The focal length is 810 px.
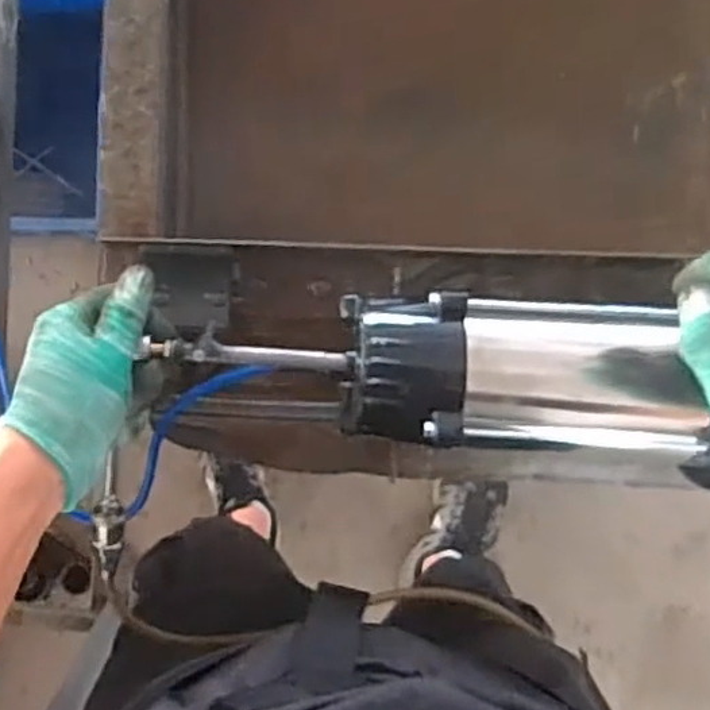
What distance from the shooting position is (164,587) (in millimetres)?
725

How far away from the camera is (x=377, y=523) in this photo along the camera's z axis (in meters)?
1.384

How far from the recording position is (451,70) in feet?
2.602

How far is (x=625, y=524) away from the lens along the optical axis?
1.377m

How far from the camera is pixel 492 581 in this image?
0.865 meters

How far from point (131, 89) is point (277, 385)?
22.9cm

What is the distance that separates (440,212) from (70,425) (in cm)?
48.0

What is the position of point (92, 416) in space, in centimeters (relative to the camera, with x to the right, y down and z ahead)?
(-14.5, 3.3, 42.7)

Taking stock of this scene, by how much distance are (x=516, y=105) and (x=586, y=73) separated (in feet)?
0.204

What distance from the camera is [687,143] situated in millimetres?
766

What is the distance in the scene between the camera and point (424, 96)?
79.8 centimetres

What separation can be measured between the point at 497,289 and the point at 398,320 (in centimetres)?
12.0

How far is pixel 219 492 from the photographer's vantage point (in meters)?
1.245

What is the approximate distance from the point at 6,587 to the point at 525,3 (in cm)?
66.3

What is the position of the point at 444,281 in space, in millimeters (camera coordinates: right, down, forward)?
(54, -52, 575)

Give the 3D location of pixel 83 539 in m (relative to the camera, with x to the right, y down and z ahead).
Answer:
(-0.415, 0.277, 1.183)

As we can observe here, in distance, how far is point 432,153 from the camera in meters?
0.804

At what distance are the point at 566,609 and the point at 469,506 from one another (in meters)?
0.244
